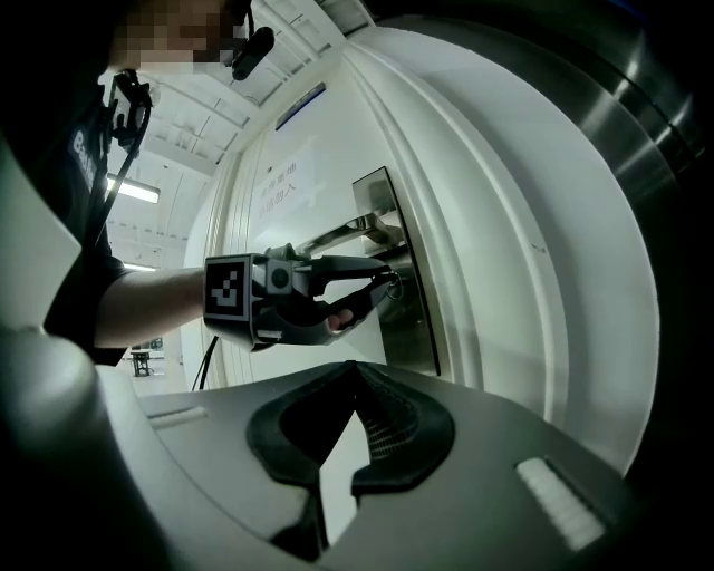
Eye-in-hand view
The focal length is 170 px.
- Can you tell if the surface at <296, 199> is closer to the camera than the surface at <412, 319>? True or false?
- False
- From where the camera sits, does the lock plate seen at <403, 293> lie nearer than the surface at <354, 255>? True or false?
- True
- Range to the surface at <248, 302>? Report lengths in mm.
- 119 millimeters
